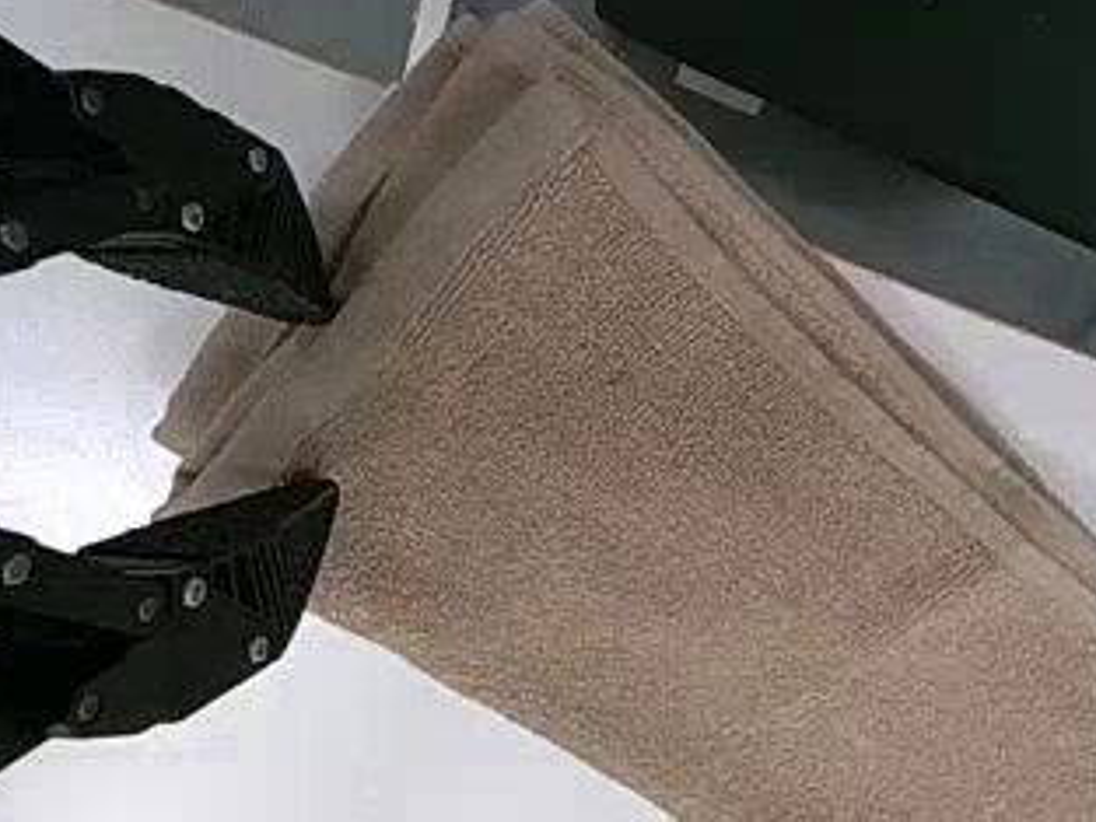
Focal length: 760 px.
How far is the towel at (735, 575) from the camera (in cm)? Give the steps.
True span ≈ 17.8 cm
Edge pixels: (574, 751), (924, 369)
Span in the image = sqrt((924 - 574)^2 + (751 - 369)^2) = 518 px
Distance from the camera = focal length * true span / span in the image = 760 * 17.8 / 518 = 26.1 cm
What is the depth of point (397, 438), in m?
0.209
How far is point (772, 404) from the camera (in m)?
0.222
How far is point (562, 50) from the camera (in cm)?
19.2
